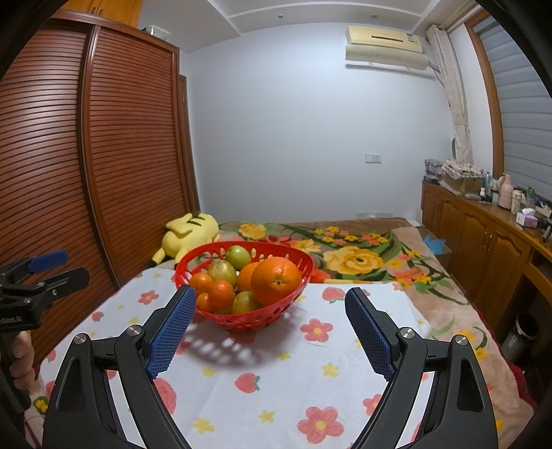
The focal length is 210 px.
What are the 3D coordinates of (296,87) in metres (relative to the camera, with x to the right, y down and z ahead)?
(0.258, -1.383, 1.751)

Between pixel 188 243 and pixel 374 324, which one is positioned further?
pixel 188 243

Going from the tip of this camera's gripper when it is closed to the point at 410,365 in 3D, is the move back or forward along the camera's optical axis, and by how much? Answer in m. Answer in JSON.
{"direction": "back", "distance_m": 0.077}

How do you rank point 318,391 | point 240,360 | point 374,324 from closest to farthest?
point 374,324 < point 318,391 < point 240,360

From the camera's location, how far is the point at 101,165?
2.197ft

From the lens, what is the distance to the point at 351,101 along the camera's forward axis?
5.533ft

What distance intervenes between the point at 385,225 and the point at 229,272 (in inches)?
50.66

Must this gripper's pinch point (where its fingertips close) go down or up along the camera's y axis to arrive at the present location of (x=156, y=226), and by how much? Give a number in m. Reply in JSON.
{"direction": "up", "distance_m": 0.051}

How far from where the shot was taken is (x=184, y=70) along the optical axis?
1856 mm

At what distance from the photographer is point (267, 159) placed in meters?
2.10

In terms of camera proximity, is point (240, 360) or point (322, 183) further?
point (322, 183)

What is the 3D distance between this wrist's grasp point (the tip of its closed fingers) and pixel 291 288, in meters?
0.16

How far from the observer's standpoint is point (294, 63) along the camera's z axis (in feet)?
5.41

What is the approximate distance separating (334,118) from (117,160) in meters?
1.85

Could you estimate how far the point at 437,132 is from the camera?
60.83 inches

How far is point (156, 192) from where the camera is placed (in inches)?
41.42

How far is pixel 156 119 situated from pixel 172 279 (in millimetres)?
988

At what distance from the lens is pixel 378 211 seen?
80.36 inches

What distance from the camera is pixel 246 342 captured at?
310mm

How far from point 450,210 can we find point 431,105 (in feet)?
3.82

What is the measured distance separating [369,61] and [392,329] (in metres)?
2.35

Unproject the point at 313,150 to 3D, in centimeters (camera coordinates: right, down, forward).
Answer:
(41.8, -76.6, 196.8)

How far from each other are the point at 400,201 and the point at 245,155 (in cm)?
172.4

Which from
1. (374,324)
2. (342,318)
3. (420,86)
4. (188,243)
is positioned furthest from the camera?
(420,86)

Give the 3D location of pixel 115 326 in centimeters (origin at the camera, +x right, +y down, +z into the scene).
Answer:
(-32.3, 20.3, 31.8)

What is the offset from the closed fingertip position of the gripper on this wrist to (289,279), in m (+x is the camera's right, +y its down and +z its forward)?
(0.025, 0.033, 0.154)

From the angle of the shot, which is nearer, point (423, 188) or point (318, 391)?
point (318, 391)
